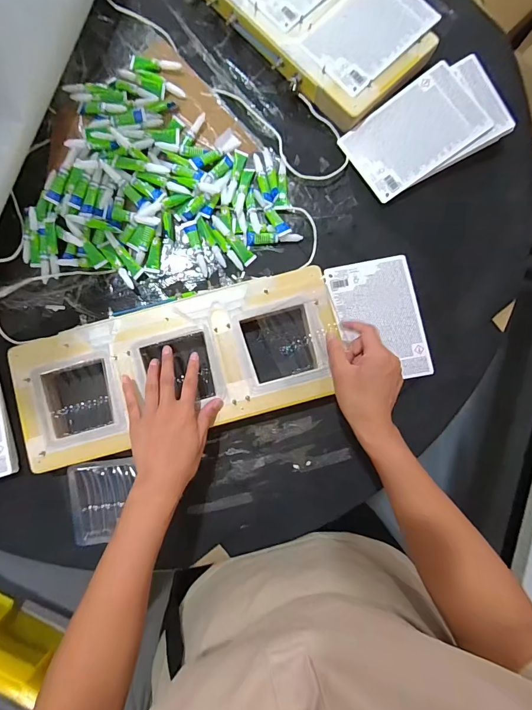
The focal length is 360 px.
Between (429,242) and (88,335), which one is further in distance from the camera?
(429,242)

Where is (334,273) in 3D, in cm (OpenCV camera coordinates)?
(9.4, -11.6, 51.7)

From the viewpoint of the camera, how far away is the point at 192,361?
0.459 metres

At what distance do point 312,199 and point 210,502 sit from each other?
447 millimetres

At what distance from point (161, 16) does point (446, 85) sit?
434 millimetres

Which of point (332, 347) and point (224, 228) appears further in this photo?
point (224, 228)

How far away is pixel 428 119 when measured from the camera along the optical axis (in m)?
0.507

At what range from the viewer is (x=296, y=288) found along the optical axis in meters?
0.479

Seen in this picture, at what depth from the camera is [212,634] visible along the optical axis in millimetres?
367

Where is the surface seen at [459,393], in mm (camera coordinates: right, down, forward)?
(258, 50, 517)

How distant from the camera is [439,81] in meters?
0.501

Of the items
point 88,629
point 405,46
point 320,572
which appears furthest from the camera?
point 405,46

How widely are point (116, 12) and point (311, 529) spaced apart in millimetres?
799

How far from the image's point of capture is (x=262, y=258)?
0.518m

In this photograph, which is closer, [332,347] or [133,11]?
[332,347]

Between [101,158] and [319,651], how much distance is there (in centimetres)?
59.2

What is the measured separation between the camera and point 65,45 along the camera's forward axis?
46.4cm

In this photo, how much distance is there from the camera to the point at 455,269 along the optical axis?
0.521 metres

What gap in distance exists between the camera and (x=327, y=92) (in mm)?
499

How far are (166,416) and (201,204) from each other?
29.3 centimetres

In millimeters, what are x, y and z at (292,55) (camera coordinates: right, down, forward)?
(36, -419, 496)

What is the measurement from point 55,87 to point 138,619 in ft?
2.172

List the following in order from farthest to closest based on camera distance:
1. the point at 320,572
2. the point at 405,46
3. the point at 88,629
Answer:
the point at 405,46
the point at 320,572
the point at 88,629
